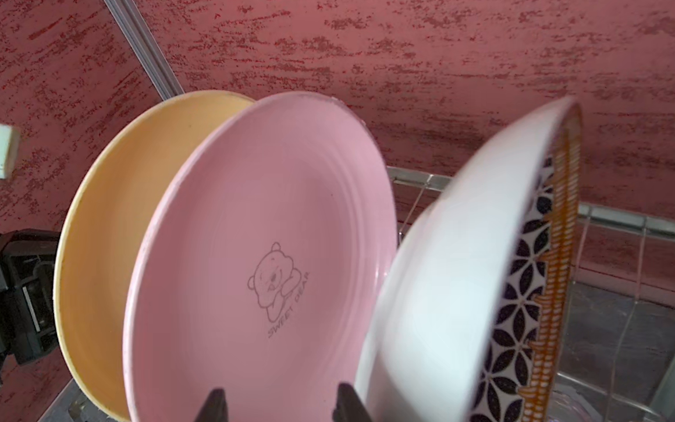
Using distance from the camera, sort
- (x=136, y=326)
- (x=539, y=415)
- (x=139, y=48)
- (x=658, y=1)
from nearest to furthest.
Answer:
(x=136, y=326)
(x=539, y=415)
(x=658, y=1)
(x=139, y=48)

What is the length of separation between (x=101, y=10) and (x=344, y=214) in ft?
2.118

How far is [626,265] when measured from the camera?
1.839 feet

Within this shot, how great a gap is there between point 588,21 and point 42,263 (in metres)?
0.460

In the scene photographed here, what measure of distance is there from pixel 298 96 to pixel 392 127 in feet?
1.319

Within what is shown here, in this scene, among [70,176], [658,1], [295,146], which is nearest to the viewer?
[295,146]

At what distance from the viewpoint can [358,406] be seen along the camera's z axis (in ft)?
0.290

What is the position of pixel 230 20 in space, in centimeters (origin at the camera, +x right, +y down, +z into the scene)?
(-16.2, -26.9, 55.8)

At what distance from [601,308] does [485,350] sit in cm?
55.3

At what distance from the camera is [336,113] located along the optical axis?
20.9 centimetres

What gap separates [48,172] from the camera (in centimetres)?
59.7

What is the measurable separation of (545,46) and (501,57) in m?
0.038

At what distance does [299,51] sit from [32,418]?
76.9 cm

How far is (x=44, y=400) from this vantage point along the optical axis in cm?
67.3

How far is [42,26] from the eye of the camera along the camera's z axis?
1.789ft

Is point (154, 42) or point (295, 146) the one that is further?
point (154, 42)

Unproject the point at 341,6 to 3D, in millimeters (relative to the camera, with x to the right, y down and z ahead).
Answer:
(2, -227, 459)

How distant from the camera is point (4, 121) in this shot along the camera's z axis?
528 millimetres

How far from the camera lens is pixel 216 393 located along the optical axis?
0.090 m

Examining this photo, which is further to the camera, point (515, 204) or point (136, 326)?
point (136, 326)

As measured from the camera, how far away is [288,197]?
0.212 metres

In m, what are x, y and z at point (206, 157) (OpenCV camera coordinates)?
(-0.053, -0.020, 0.149)

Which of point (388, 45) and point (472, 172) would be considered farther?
point (388, 45)
